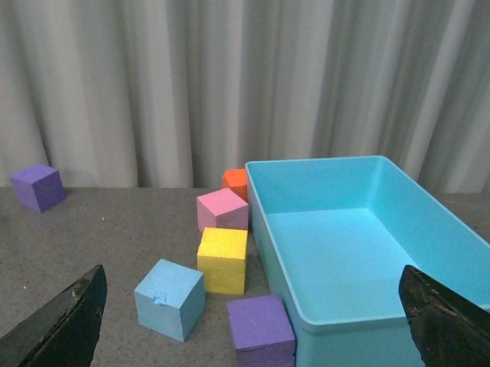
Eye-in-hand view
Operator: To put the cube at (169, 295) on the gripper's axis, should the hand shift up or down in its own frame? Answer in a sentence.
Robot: For pointing at the cube at (169, 295), the required vertical shift in the gripper frame is down.
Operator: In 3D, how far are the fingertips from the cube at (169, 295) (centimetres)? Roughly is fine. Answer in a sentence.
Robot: From the end effector fingertips to the cube at (169, 295) it is 31cm.
